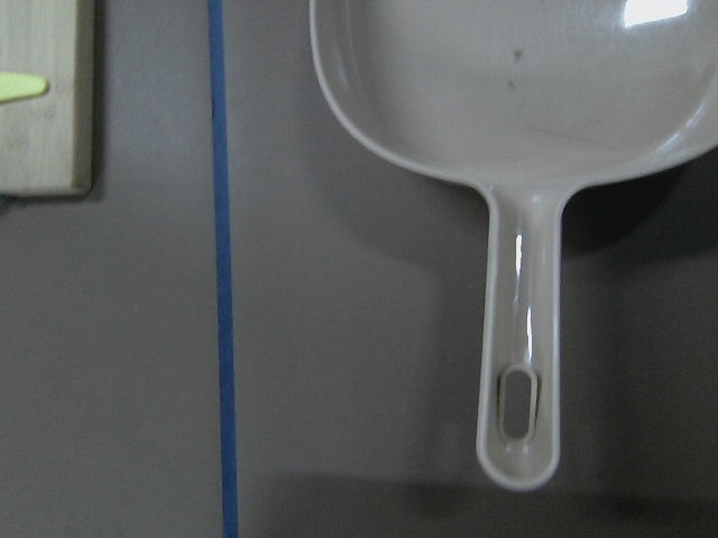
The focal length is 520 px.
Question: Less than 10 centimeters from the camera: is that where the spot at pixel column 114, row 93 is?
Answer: No

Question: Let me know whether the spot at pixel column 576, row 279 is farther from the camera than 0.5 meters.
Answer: No

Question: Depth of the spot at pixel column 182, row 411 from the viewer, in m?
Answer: Approx. 0.324 meters

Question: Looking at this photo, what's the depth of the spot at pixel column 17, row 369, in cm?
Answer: Approx. 34.9 centimeters

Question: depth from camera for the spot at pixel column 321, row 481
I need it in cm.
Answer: Approx. 30.4 centimeters

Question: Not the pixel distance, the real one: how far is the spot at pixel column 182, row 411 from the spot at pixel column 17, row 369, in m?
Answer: Approx. 0.125 meters

